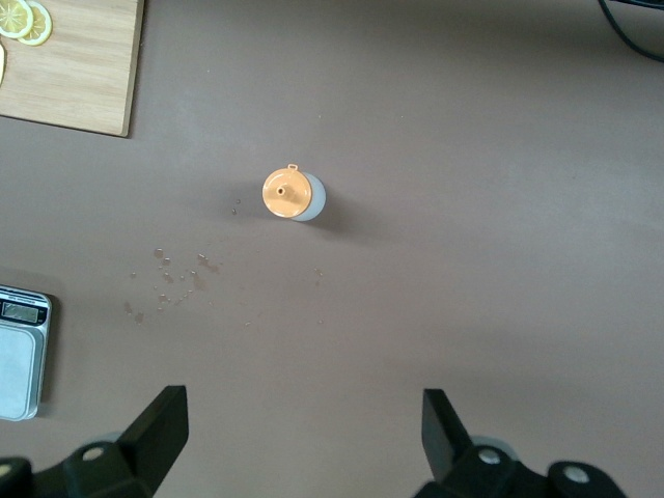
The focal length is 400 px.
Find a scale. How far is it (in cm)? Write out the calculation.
Pixel: (24, 308)
Opposite edges: (25, 291), (25, 418)
Span in the image = 418 - 291 = 127 px
True span ≈ 19.5 cm
Depth = focal length · true span / span in the image = 400 · 19.5 / 127 = 61.4 cm
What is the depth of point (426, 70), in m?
0.568
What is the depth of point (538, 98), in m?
0.566
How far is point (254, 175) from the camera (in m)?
0.593
